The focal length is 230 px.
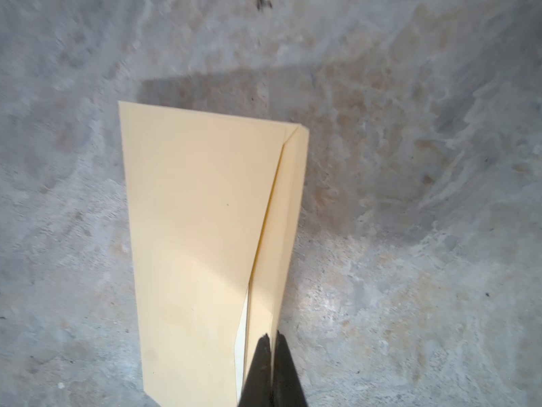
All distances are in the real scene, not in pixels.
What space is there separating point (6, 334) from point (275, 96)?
0.337 meters

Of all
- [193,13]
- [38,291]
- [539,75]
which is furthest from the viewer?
[38,291]

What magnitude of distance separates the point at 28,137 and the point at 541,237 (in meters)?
0.330

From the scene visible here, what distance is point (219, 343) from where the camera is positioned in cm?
15.6

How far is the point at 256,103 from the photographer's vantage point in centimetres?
13.5

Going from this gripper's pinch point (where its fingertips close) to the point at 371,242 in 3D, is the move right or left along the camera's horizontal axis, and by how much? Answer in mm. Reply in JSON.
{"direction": "right", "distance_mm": 60}

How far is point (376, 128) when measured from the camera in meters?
0.124

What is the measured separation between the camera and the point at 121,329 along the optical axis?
0.187m

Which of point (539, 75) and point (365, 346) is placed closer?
point (539, 75)

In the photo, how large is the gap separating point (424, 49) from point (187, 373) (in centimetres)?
24.6

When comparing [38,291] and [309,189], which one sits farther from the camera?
[38,291]

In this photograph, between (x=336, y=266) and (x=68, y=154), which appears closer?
(x=336, y=266)

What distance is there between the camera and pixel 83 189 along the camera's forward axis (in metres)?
0.171

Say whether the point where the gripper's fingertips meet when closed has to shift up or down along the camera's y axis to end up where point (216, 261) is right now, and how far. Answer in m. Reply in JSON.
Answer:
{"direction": "up", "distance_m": 0.021}

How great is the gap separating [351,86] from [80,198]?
0.654 ft

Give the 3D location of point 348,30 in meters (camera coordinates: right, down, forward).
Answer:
(0.039, -0.080, 0.120)

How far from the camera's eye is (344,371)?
150mm

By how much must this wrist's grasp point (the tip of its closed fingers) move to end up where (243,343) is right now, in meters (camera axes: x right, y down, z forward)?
(-0.018, 0.032, 0.058)

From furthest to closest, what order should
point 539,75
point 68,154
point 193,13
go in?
point 68,154 > point 193,13 > point 539,75

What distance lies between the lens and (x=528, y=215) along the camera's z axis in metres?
0.115

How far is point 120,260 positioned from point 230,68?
0.152m

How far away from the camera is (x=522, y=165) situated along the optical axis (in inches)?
4.43

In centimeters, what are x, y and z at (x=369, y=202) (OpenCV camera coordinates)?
(5.6, 0.0, 13.0)

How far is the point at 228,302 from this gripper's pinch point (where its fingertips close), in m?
0.065

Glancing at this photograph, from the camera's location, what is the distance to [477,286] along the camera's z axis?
12.5 cm

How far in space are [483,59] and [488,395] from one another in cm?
17.7

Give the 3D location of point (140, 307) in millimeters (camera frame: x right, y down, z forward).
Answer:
(-104, 78, 178)
